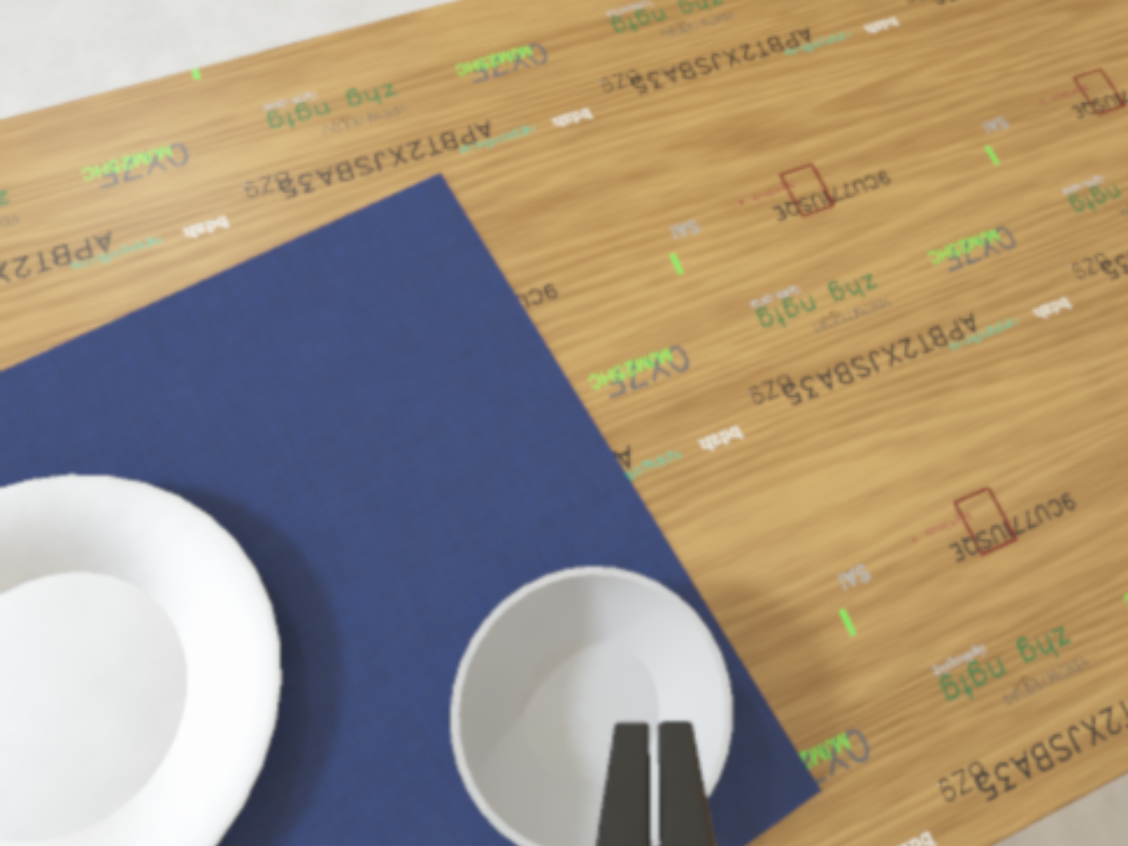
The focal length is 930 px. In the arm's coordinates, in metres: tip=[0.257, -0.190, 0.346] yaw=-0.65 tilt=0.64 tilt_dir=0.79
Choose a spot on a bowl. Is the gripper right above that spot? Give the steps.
Bowl: pixel (570, 698)
Going straight down, the gripper lands at: (591, 738)
Error right in the picture ≈ -0.009 m
Error up in the picture ≈ 0.017 m
Picture right, in the arm's axes = (cos(yaw), sin(yaw)) = (cos(-0.65), sin(-0.65)) = (0.796, -0.605)
Picture up, in the arm's axes = (-sin(yaw), cos(yaw)) = (0.605, 0.796)
Move = error right · picture right + error up · picture up = -0.009 · (0.796, -0.605) + 0.017 · (0.605, 0.796) = (0.003, 0.019) m
New position = tip + move = (0.257, -0.190) + (0.003, 0.019) = (0.260, -0.171) m
Distance to move = √(0.003² + 0.019²) = 0.019 m
Lined up (within 0.02 m)? 0.019 < 0.02, so yes
